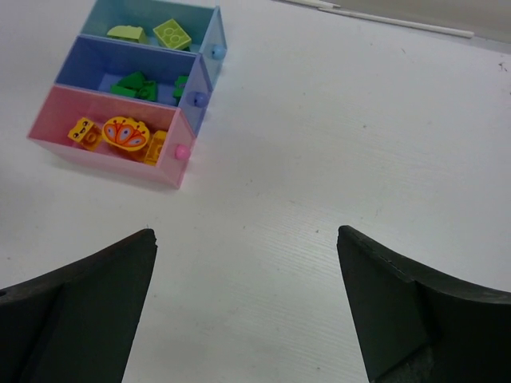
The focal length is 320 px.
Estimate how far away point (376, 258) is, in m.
0.10
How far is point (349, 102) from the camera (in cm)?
42.5
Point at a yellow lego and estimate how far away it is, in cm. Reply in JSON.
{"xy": [85, 133], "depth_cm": 39.7}
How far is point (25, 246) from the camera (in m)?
0.39
